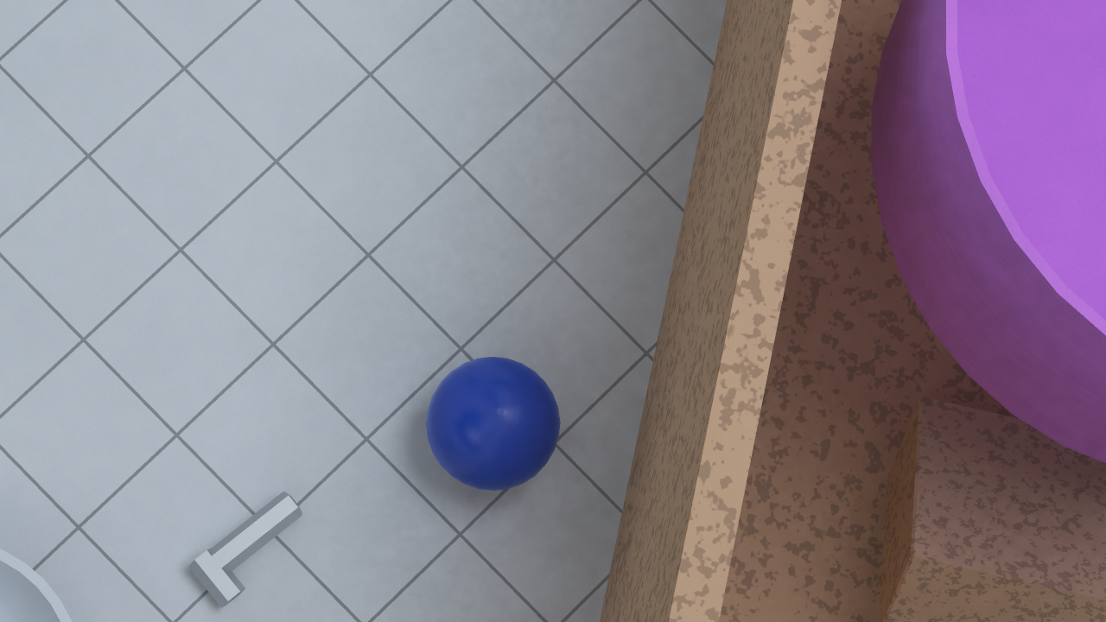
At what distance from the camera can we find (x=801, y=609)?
1.171m

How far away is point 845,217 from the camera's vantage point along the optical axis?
3.933 feet

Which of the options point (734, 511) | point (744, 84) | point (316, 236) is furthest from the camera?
point (316, 236)

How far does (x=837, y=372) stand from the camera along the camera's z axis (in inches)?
46.77

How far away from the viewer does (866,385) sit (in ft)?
3.898

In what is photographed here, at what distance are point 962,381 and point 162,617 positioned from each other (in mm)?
255

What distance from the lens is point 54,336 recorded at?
1.164m

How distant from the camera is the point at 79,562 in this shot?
3.777ft

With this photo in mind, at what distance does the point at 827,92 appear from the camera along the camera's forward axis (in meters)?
1.206

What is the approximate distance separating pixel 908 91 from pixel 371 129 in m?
0.206

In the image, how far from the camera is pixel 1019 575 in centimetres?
111.5

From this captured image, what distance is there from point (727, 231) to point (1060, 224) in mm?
105

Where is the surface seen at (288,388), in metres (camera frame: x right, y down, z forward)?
(-0.080, 0.023, 1.170)

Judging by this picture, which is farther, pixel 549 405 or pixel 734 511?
pixel 549 405

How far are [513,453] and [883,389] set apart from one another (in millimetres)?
125

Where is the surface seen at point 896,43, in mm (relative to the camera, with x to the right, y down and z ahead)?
(96, -75, 1084)

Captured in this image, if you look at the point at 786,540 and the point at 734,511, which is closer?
the point at 734,511

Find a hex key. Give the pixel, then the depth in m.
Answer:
[242, 548], 1.150 m
